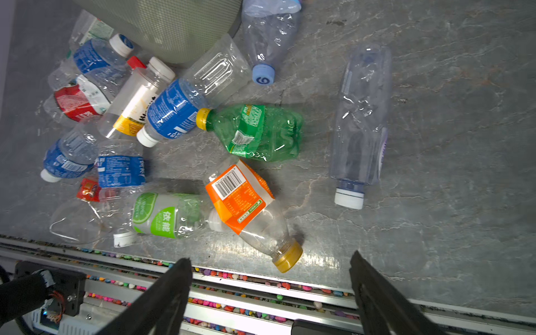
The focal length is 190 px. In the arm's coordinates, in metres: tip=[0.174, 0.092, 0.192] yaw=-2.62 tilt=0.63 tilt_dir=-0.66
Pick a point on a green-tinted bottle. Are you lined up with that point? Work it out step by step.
Green-tinted bottle: pixel (257, 131)
Going straight down, the gripper lands at: (302, 213)
Offset right in the picture ≈ -0.057 m
Offset up in the picture ≈ 0.106 m
Picture right, in the arm's axes = (cos(yaw), sin(yaw)) = (cos(-2.62), sin(-2.62)) = (-0.867, -0.498)
Picture up, in the arm's axes = (-sin(yaw), cos(yaw)) = (0.498, -0.867)
Move = offset right * picture right + offset up * picture up = -0.057 * (-0.867, -0.498) + 0.106 * (0.498, -0.867) = (0.102, -0.064) m
Target = tip + move = (0.174, 0.092) + (0.102, -0.064) = (0.276, 0.028) m
Length of the move = sqrt(0.102^2 + (-0.064)^2) = 0.120 m
Lined up (within 0.02 m)? 0.120 >= 0.02, so no
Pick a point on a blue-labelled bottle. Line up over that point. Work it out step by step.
Blue-labelled bottle: pixel (218, 74)
Going straight down, the gripper lands at: (302, 213)
Offset right in the picture ≈ -0.109 m
Offset up in the picture ≈ 0.182 m
Picture right, in the arm's axes = (cos(yaw), sin(yaw)) = (cos(-2.62), sin(-2.62)) = (-0.867, -0.498)
Picture up, in the arm's axes = (-sin(yaw), cos(yaw)) = (0.498, -0.867)
Move = offset right * picture right + offset up * picture up = -0.109 * (-0.867, -0.498) + 0.182 * (0.498, -0.867) = (0.185, -0.104) m
Target = tip + move = (0.174, 0.092) + (0.185, -0.104) = (0.359, -0.012) m
Length of the move = sqrt(0.185^2 + (-0.104)^2) = 0.212 m
Lined up before the move (within 0.02 m)? 0.212 >= 0.02, so no
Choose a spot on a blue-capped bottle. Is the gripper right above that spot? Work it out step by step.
Blue-capped bottle: pixel (270, 18)
Going straight down, the gripper lands at: (302, 213)
Offset right in the picture ≈ -0.036 m
Offset up in the picture ≈ 0.260 m
Picture right, in the arm's axes = (cos(yaw), sin(yaw)) = (cos(-2.62), sin(-2.62)) = (-0.867, -0.498)
Picture up, in the arm's axes = (-sin(yaw), cos(yaw)) = (0.498, -0.867)
Move = offset right * picture right + offset up * picture up = -0.036 * (-0.867, -0.498) + 0.260 * (0.498, -0.867) = (0.161, -0.207) m
Target = tip + move = (0.174, 0.092) + (0.161, -0.207) = (0.335, -0.115) m
Length of the move = sqrt(0.161^2 + (-0.207)^2) = 0.262 m
Lined up (within 0.02 m)? 0.262 >= 0.02, so no
